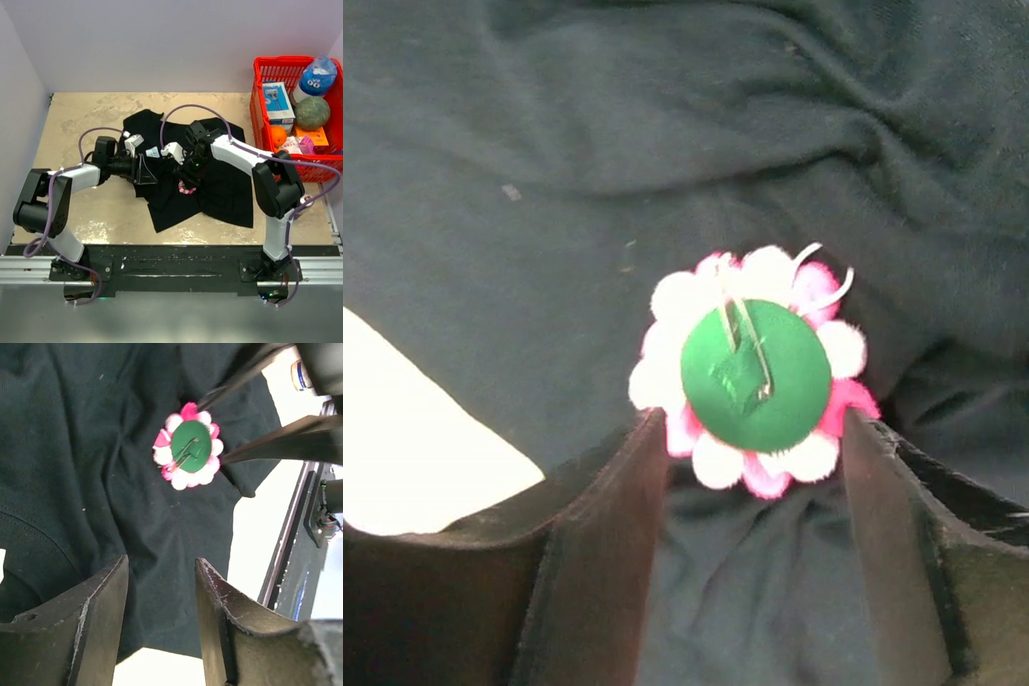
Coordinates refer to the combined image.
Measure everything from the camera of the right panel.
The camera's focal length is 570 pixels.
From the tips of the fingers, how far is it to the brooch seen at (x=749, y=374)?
1.2 centimeters

